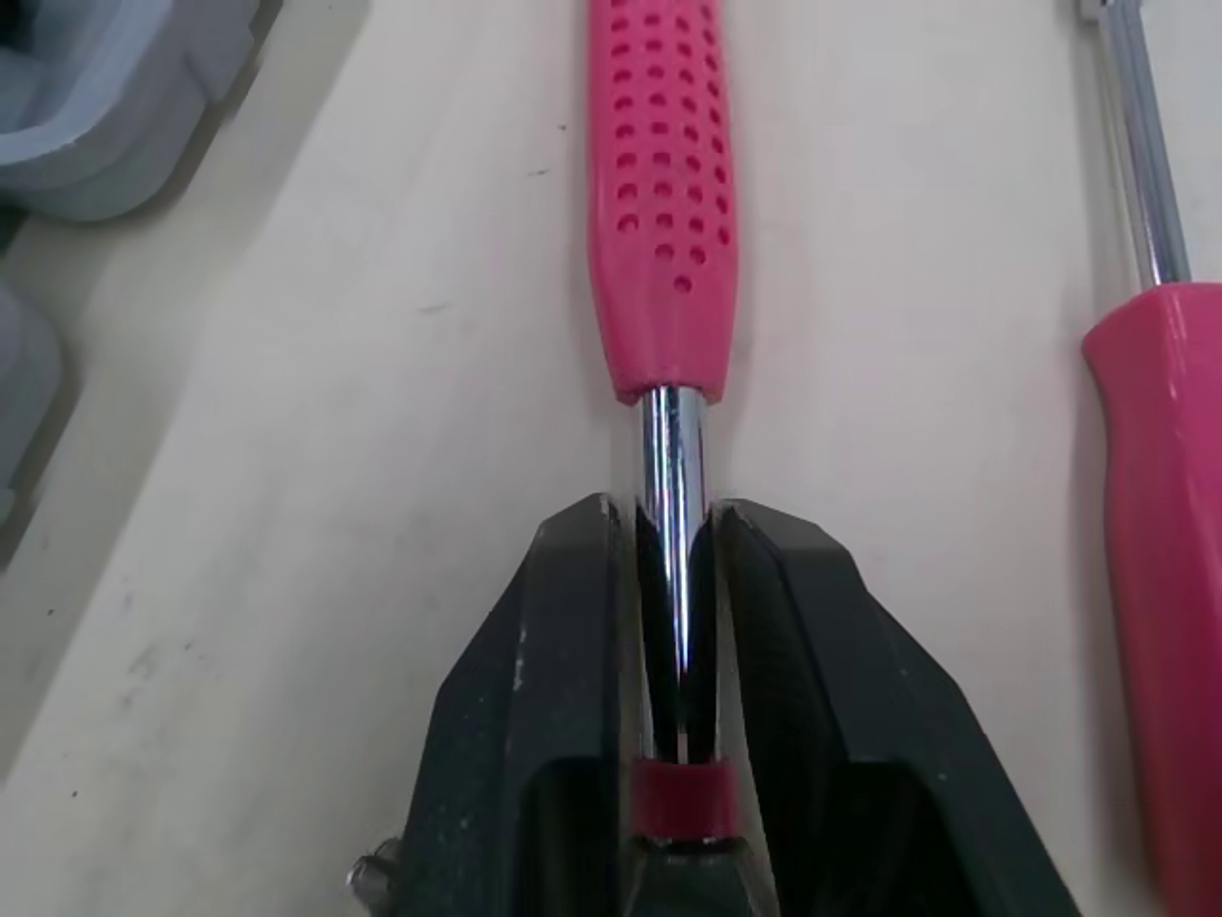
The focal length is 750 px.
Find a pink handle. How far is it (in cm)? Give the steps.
Position in the image: (663, 239)
Opposite edges: (590, 200), (734, 200)
Span in pixels = 734 − 590 = 144 px
Real span ≈ 2.0 cm
Distance from the camera = focal length × real span ÷ span in pixels = 750 × 2.0 ÷ 144 = 10.4 cm
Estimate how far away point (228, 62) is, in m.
0.11
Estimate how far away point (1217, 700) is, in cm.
8.3
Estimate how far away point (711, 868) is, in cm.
8.0
